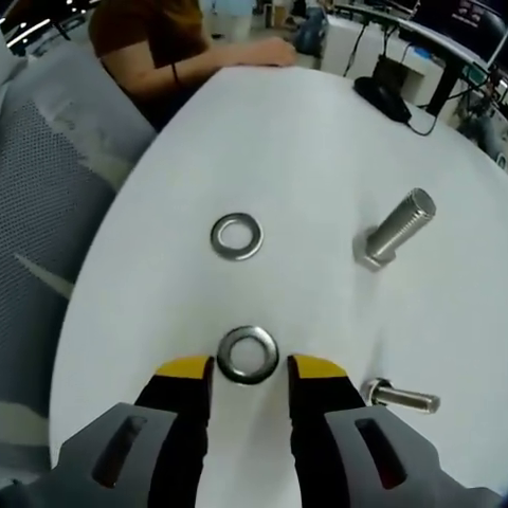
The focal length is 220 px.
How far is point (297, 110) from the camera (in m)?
0.219
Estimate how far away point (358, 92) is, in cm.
25.1
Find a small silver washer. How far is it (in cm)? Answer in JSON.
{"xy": [235, 254], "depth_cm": 14.9}
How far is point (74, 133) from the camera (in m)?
0.145
